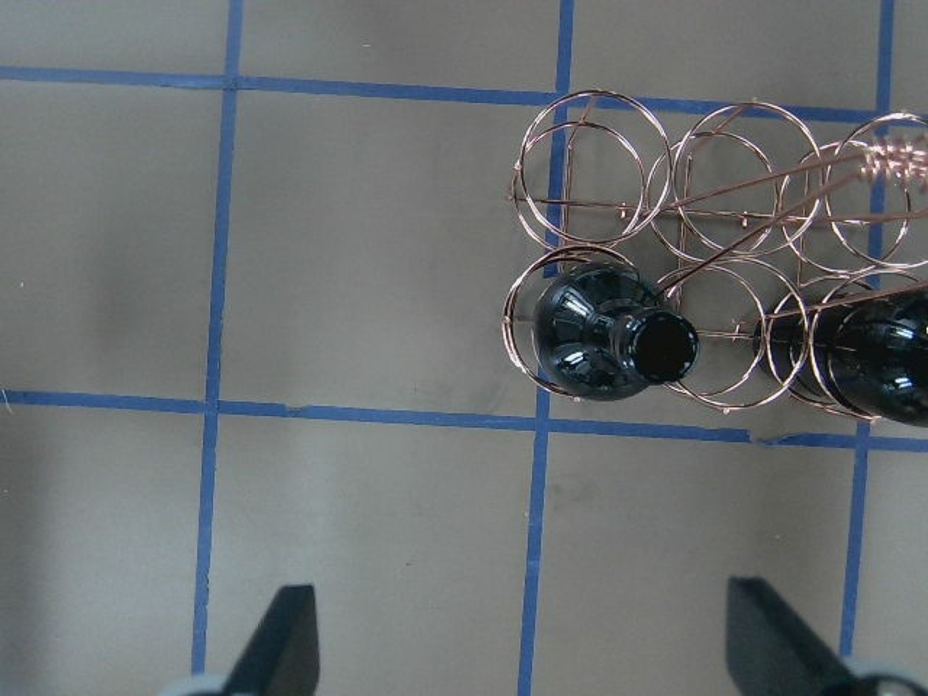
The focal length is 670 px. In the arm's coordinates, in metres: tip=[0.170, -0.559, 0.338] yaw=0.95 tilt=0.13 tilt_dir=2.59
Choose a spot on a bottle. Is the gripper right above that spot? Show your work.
Bottle: at (611, 341)
Going straight down, the gripper lands at: (489, 442)
Error right in the picture ≈ 0.045 m
Error up in the picture ≈ 0.064 m
Picture right, in the arm's axes = (cos(yaw), sin(yaw)) = (cos(0.95), sin(0.95)) = (0.582, 0.813)
Picture up, in the arm's axes = (-sin(yaw), cos(yaw)) = (-0.813, 0.582)
Move = error right × picture right + error up × picture up = 0.045 × (0.582, 0.813) + 0.064 × (-0.813, 0.582) = (-0.026, 0.074) m
Goal = tip + move = (0.170, -0.559) + (-0.026, 0.074) = (0.144, -0.485) m
Distance to move = √((-0.026)² + 0.074²) = 0.078 m
Lined up (within 0.02 m)? 0.078 ≥ 0.02, so no
